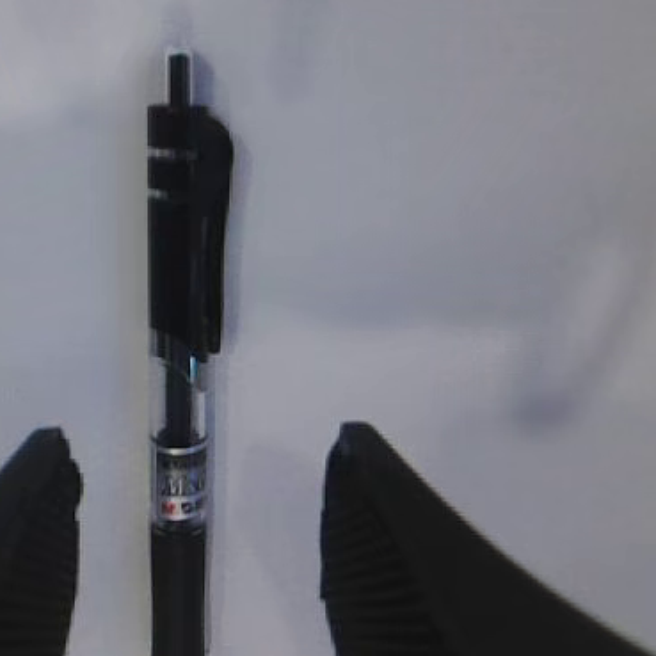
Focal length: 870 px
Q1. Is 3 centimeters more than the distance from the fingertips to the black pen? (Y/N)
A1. N

